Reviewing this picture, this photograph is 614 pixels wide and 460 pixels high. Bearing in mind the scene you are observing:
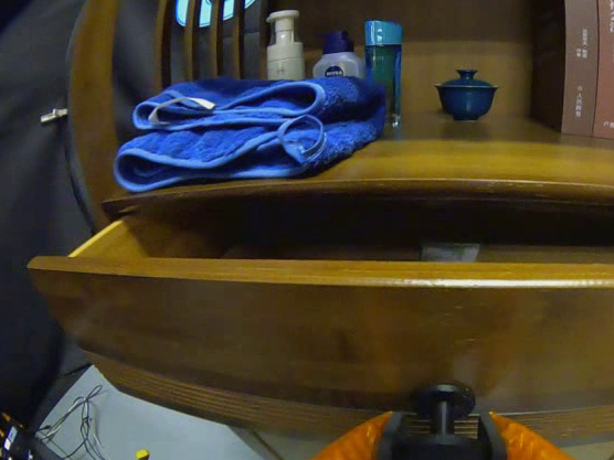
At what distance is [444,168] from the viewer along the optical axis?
186 millimetres

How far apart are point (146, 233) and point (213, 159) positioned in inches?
4.43

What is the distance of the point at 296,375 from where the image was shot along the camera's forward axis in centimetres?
14.4

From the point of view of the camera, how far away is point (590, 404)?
10.1 centimetres

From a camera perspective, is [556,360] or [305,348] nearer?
[556,360]

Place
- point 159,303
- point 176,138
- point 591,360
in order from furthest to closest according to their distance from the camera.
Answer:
point 176,138
point 159,303
point 591,360

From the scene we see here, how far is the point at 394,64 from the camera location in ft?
1.15

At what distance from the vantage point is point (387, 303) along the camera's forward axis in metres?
0.11

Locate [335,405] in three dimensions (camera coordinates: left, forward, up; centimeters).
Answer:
(-0.7, 14.6, -8.9)

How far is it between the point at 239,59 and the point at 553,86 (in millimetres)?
376

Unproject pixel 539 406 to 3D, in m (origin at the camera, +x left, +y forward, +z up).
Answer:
(-0.091, 0.110, -0.086)

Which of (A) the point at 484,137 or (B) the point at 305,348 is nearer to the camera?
(B) the point at 305,348

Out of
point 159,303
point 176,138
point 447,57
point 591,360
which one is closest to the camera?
point 591,360

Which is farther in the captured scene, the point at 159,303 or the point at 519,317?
the point at 159,303

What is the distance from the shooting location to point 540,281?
3.60 inches

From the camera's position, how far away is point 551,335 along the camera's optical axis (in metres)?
0.10

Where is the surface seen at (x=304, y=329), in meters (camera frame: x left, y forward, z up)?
(0.002, 0.129, -0.041)

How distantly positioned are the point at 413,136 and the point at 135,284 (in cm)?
24.5

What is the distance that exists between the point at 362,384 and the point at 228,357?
0.06 m

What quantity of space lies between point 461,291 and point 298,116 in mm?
162

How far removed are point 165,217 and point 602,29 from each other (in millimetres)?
435

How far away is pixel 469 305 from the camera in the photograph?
102 mm

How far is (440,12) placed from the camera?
1.429ft
